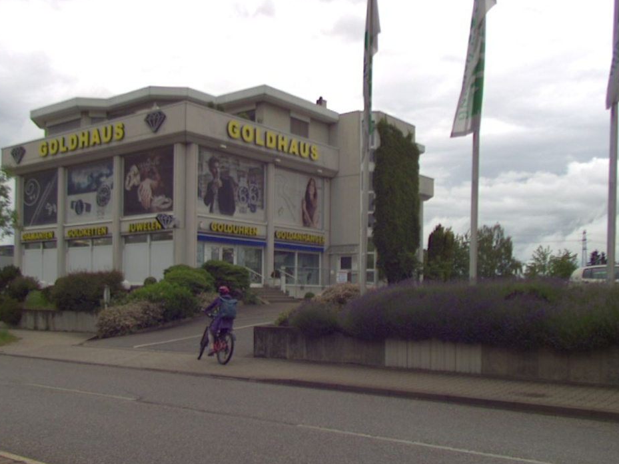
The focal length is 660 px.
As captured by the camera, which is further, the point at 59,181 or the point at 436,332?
the point at 59,181

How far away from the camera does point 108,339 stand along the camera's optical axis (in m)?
21.6

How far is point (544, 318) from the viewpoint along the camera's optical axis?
37.3ft

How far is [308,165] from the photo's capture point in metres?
40.3

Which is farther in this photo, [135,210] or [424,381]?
[135,210]

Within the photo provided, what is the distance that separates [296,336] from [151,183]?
72.0 ft

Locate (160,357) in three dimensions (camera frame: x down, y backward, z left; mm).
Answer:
(3078, -16413, 3768)

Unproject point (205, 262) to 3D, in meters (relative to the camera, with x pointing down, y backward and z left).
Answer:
(1.53, -33.91, 5.39)

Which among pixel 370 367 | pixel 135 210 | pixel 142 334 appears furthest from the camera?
pixel 135 210

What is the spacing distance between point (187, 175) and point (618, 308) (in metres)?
25.1

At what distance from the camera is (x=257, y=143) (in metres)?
36.3

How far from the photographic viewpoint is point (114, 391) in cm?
1052

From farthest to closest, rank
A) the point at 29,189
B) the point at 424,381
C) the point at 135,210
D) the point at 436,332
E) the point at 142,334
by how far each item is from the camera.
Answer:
the point at 29,189, the point at 135,210, the point at 142,334, the point at 436,332, the point at 424,381

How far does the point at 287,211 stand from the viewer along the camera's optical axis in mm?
39693

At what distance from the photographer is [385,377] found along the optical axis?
40.3ft

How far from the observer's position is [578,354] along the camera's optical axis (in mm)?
11169

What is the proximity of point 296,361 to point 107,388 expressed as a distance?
4.66 m

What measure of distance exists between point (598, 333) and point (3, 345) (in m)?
17.1

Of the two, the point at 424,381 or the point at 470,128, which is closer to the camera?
the point at 424,381

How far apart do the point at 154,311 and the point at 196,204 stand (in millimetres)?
11387

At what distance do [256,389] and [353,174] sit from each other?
31717 millimetres

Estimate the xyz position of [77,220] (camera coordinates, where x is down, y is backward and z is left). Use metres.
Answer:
(-0.68, -37.98, 13.52)

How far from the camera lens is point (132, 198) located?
35.4 meters
